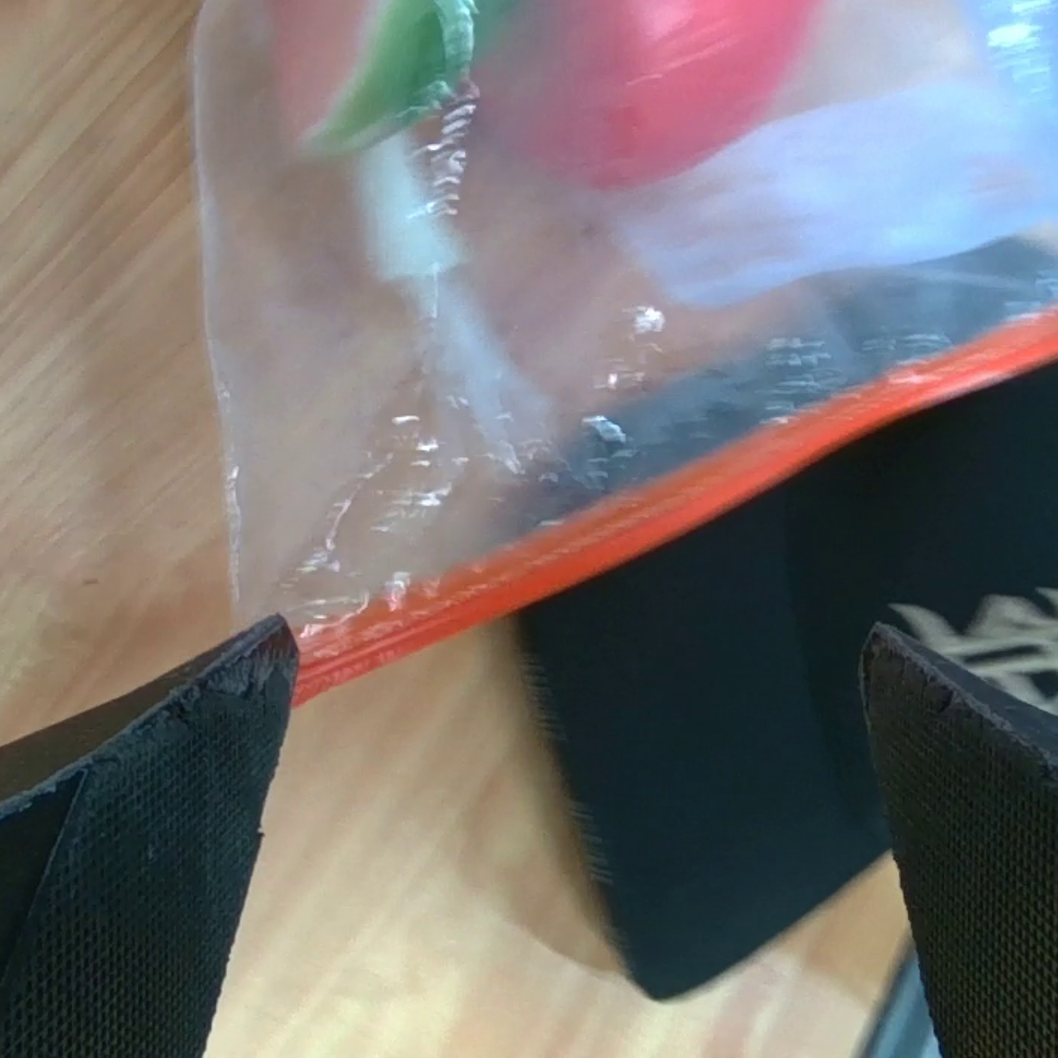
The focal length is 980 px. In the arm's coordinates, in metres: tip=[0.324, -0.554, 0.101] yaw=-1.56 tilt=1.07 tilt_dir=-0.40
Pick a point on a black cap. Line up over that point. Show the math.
Black cap: at (727, 709)
Going straight down, the gripper lands at: (461, 639)
Error right in the image ≈ 0.083 m
Error up in the image ≈ -0.019 m
Image right, in the arm's axes = (cos(yaw), sin(yaw)) = (cos(-1.56), sin(-1.56)) = (0.011, -1.000)
Image up, in the arm's axes = (-sin(yaw), cos(yaw)) = (1.000, 0.011)
Move = error right · image right + error up · image up = 0.083 · (0.011, -1.000) + (-0.019) · (1.000, 0.011) = (-0.018, -0.083) m
Target = tip + move = (0.324, -0.554) + (-0.018, -0.083) = (0.306, -0.637) m
Length of the move = √((-0.018)² + (-0.083)²) = 0.085 m
Lined up already (within 0.02 m)? 0.085 ≥ 0.02, so no
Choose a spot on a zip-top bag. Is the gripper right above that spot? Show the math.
Zip-top bag: at (506, 360)
Going straight down, the gripper lands at: (461, 639)
Error right in the image ≈ 0.032 m
Error up in the image ≈ 0.063 m
Image right, in the arm's axes = (cos(yaw), sin(yaw)) = (cos(-1.56), sin(-1.56)) = (0.011, -1.000)
Image up, in the arm's axes = (-sin(yaw), cos(yaw)) = (1.000, 0.011)
Move = error right · image right + error up · image up = 0.032 · (0.011, -1.000) + 0.063 · (1.000, 0.011) = (0.063, -0.031) m
Target = tip + move = (0.324, -0.554) + (0.063, -0.031) = (0.387, -0.585) m
Length of the move = √(0.063² + (-0.031)²) = 0.070 m
Lined up (within 0.02 m)? 0.070 ≥ 0.02, so no
